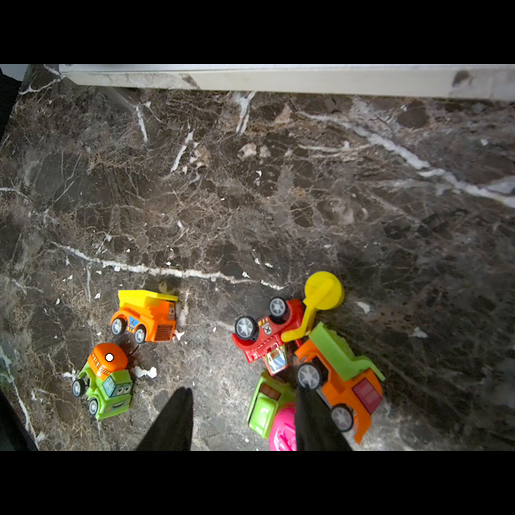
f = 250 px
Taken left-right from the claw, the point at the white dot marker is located 11.2 cm to the left.
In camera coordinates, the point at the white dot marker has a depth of 21.6 cm.
